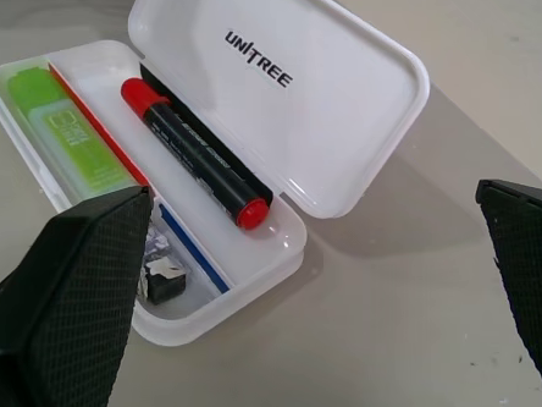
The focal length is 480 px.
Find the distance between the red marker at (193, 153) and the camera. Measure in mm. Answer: Depth: 259 millimeters.
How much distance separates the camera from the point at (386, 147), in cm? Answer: The depth is 21.3 centimeters.
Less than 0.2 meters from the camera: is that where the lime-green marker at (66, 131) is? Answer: nope
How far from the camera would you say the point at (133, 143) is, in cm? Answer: 28.0 centimeters or so.
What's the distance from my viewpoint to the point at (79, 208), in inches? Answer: Depth: 3.2 inches.
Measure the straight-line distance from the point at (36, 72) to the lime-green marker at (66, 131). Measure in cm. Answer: It's about 6.1 centimeters.
